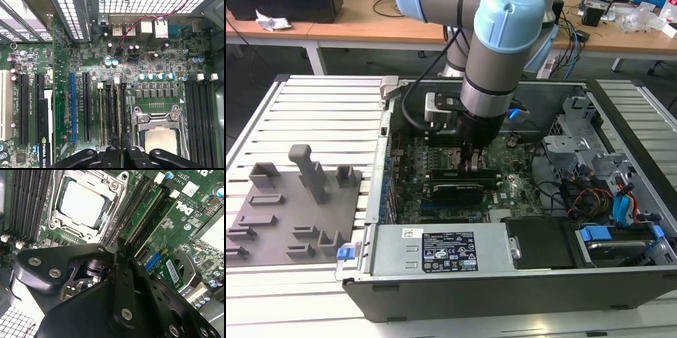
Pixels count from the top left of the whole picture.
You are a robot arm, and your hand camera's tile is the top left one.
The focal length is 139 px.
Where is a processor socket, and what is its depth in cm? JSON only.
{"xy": [159, 136], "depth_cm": 18.4}
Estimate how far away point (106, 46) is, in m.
0.195
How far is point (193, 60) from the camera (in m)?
0.195
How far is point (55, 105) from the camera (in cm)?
11.6
